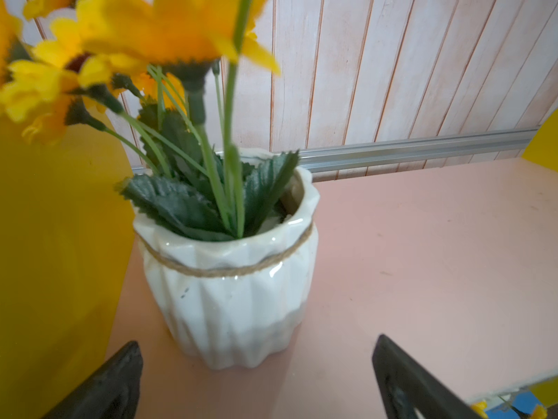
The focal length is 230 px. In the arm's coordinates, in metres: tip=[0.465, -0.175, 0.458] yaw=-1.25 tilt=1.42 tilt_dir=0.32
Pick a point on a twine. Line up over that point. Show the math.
Twine: pixel (273, 259)
Where the gripper would land: (258, 385)
Offset right in the picture: about 0.006 m
Offset up in the picture: about 0.013 m
Picture right, in the arm's axes = (cos(yaw), sin(yaw)) = (cos(-1.25), sin(-1.25)) = (0.315, -0.949)
Picture up, in the arm's axes = (-sin(yaw), cos(yaw)) = (0.949, 0.315)
Move = offset right * picture right + offset up * picture up = 0.006 * (0.315, -0.949) + 0.013 * (0.949, 0.315) = (0.014, -0.002) m
Target = tip + move = (0.465, -0.175) + (0.014, -0.002) = (0.479, -0.177) m
Distance to move = sqrt(0.014^2 + (-0.002)^2) = 0.014 m
Lined up already (within 0.02 m)? 0.014 < 0.02, so yes
